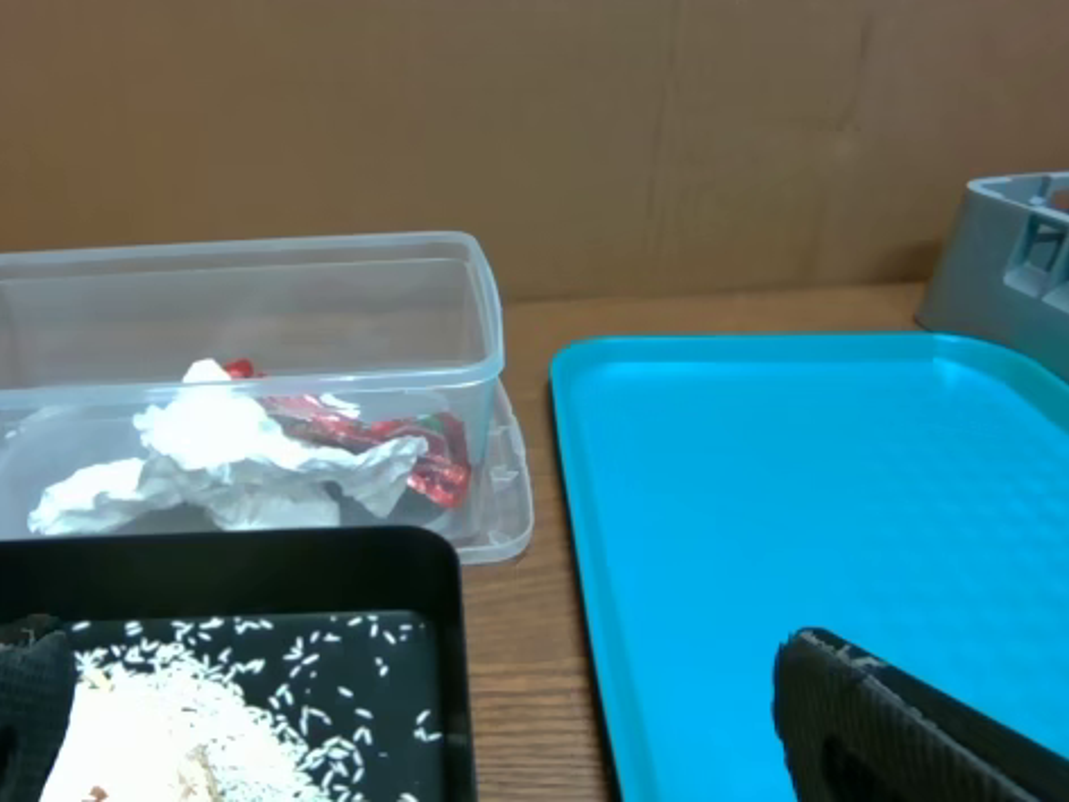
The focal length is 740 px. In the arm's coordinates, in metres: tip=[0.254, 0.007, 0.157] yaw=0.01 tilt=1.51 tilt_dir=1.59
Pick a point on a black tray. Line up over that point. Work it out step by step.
Black tray: at (327, 576)
Going straight down, the gripper lands: below the picture
Gap right in the picture ≈ -0.048 m
Gap up in the picture ≈ 0.169 m
Picture right, in the arm's axes = (cos(yaw), sin(yaw)) = (cos(0.01), sin(0.01)) = (1.000, 0.010)
Picture up, in the arm's axes = (-sin(yaw), cos(yaw)) = (-0.010, 1.000)
Move = gap right × picture right + gap up × picture up = -0.048 × (1.000, 0.010) + 0.169 × (-0.010, 1.000) = (-0.050, 0.169) m
Target = tip + move = (0.254, 0.007) + (-0.050, 0.169) = (0.204, 0.176) m
Length of the move = √((-0.050)² + 0.169²) = 0.176 m
Lined up before the move (within 0.02 m)? 0.176 ≥ 0.02, so no
